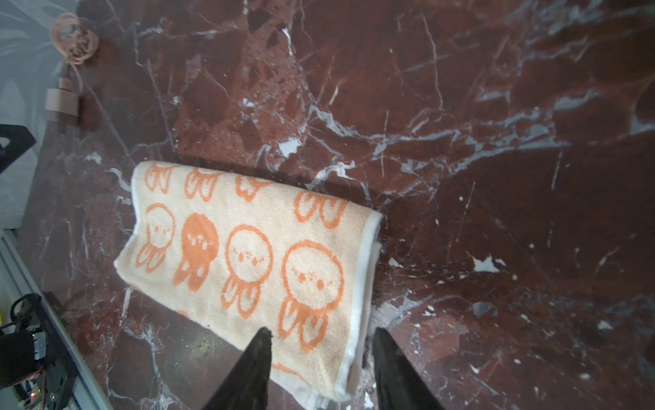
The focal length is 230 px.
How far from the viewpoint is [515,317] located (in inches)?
4.90

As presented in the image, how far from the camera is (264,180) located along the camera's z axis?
18.5 centimetres

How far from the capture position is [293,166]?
19.4cm

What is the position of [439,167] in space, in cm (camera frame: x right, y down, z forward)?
(7.7, -2.3, 14.6)

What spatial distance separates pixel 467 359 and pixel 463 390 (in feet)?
0.05

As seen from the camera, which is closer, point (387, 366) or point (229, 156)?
point (387, 366)

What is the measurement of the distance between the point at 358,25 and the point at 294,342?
22.1 centimetres

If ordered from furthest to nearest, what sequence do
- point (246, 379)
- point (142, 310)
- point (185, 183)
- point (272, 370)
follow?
point (142, 310) → point (185, 183) → point (272, 370) → point (246, 379)

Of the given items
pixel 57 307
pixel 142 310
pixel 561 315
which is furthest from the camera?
pixel 57 307

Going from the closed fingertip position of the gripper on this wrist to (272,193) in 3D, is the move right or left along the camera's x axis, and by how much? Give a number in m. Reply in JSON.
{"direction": "left", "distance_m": 0.034}

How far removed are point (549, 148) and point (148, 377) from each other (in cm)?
39.1

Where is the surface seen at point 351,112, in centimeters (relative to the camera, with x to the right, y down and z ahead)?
(2.4, -6.7, 17.5)

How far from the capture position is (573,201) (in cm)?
11.9

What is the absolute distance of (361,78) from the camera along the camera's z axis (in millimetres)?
174

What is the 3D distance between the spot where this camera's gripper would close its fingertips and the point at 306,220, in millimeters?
77

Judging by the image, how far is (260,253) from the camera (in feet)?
0.59

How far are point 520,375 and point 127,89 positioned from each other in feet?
1.59

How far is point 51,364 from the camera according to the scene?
12.88 inches

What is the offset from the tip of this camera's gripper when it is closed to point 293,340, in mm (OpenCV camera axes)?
(-16, 33, 59)

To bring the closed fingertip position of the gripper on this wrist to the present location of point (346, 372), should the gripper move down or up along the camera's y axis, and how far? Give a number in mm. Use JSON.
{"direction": "down", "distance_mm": 39}

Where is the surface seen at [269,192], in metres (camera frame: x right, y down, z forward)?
(-0.037, -0.009, 0.175)

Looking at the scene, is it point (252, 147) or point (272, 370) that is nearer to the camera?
point (272, 370)

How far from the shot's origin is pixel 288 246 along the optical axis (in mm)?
169

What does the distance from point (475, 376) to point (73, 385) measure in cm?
48.1

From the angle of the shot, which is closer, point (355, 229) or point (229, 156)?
point (355, 229)

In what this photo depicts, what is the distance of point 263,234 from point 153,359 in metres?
0.20

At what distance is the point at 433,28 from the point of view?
0.15 metres
